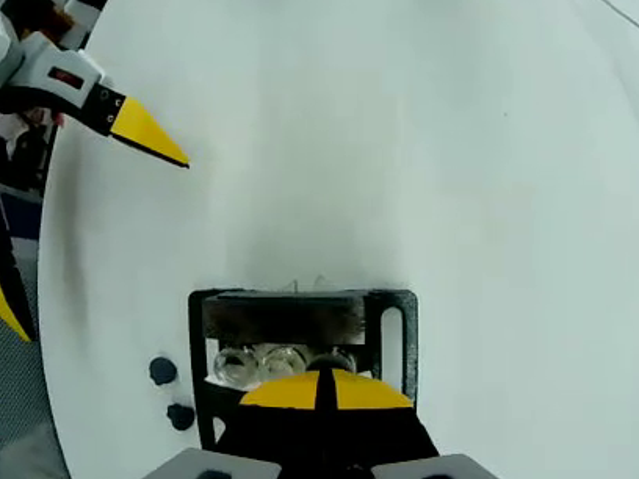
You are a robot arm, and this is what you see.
So how far away from us is pixel x=91, y=140 in this picture in mm? Leave out the unit. -> 230
Could you estimate how far pixel x=229, y=97 is from the camera in mm? Leave out the unit. -> 214
In terms of distance to the camera, which is greater: pixel x=251, y=331 or pixel x=401, y=212? -> pixel x=401, y=212
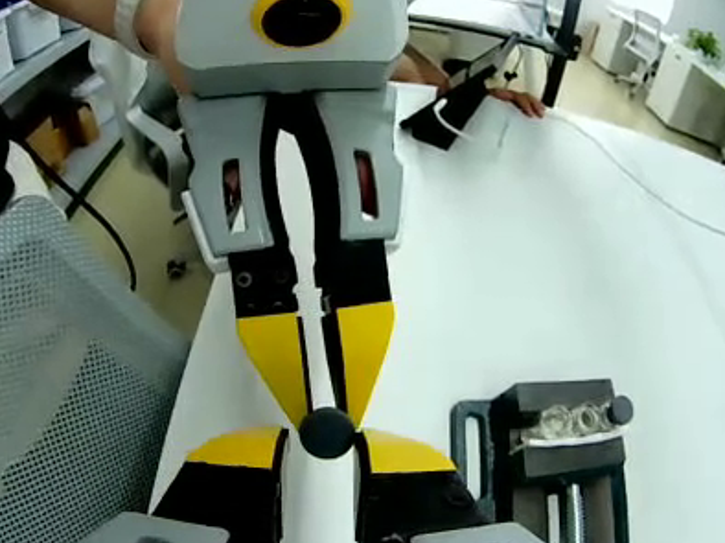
So how far away from us is pixel x=402, y=429 in this picture in mm? Leave out the unit. -> 239
Could you estimate how far pixel x=587, y=113 is from the camera in mm? Leave out the unit. -> 2583
In terms of distance to the camera, which is greater: pixel x=549, y=308 or pixel x=602, y=457? -> pixel x=549, y=308
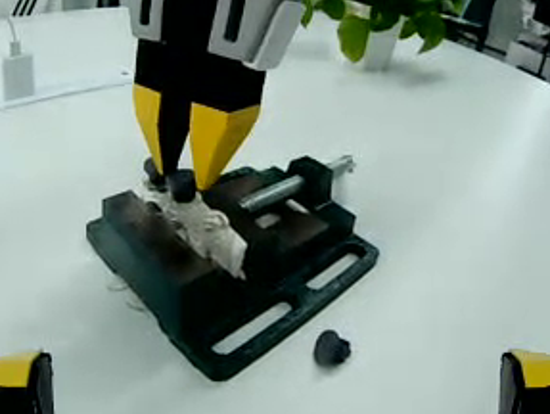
So how far away from us is pixel x=491, y=248 in this picture in mm? Leave out the unit. -> 313
Could you estimate how far pixel x=148, y=119 is from the camera in mm? Leave out the unit. -> 183
In terms of distance to the camera, which is greater: pixel x=12, y=129 or pixel x=397, y=391? -> pixel x=12, y=129
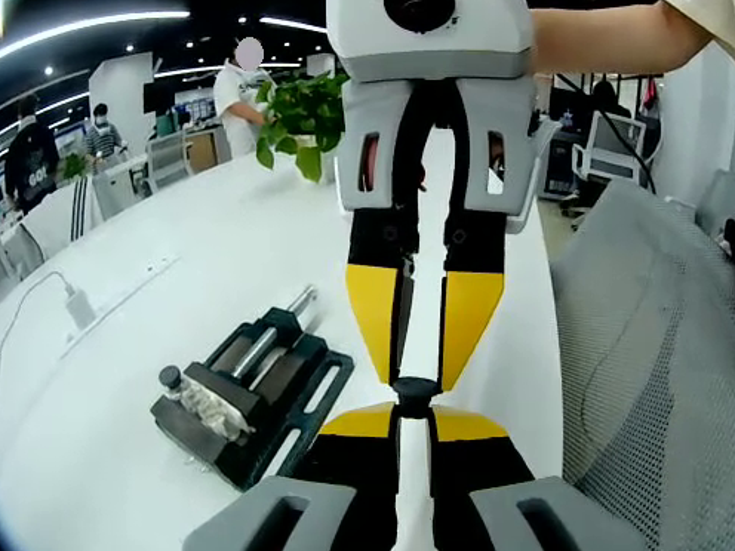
So how far away from us is pixel x=267, y=206 in this picture in mm? Leave out the unit. -> 646
Could you estimate how far pixel x=286, y=30 is from the camera in mm? Leave out the unit. -> 4222
In terms of distance to the camera, which is greater: pixel x=381, y=171 or pixel x=191, y=68? -> pixel x=191, y=68
